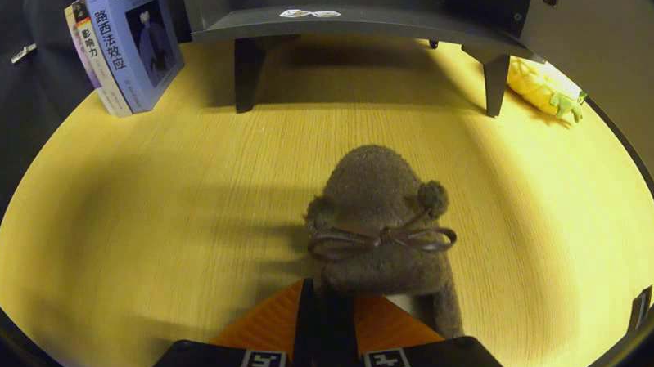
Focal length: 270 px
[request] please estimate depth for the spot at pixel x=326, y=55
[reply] ~37.3 cm
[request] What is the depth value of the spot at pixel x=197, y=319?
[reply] ~14.9 cm
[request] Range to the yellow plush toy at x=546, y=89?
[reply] ~26.8 cm
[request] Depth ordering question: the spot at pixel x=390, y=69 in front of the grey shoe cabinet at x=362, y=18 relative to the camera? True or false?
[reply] False
